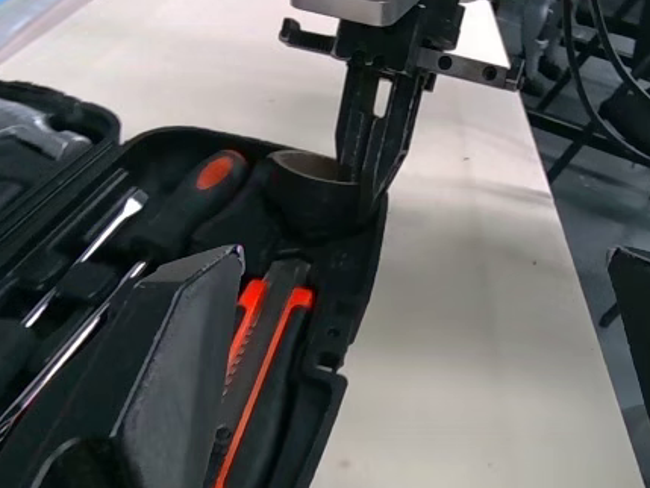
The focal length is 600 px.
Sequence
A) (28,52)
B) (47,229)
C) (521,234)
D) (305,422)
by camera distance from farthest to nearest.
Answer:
(28,52) > (521,234) > (47,229) > (305,422)

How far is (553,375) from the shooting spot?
0.805 feet

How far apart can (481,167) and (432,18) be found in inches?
6.51

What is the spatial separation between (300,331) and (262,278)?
3.4 cm

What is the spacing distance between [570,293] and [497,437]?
10.0 cm

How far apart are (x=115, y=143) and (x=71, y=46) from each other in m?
0.193

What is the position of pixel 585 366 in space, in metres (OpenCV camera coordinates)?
(0.112, 0.053, 0.251)

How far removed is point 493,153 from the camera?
391mm

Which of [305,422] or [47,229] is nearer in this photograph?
[305,422]

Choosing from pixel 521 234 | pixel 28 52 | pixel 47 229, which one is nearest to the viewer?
pixel 47 229

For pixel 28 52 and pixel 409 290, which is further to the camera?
pixel 28 52

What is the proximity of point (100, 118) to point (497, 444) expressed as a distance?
0.824ft

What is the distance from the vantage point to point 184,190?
28.8 cm

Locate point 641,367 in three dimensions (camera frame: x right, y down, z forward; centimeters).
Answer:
(4.8, 1.9, 8.7)

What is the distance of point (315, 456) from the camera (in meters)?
0.185

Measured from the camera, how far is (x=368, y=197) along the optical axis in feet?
0.894

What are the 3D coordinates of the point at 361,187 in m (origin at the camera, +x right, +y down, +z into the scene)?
(0.016, -0.026, 0.271)

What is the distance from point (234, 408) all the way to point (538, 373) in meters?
0.127

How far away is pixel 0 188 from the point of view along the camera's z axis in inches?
10.37

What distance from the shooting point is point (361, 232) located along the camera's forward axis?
0.280 meters

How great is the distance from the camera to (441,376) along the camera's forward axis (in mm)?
239

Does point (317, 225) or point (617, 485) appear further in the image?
point (317, 225)

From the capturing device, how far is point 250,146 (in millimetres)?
318
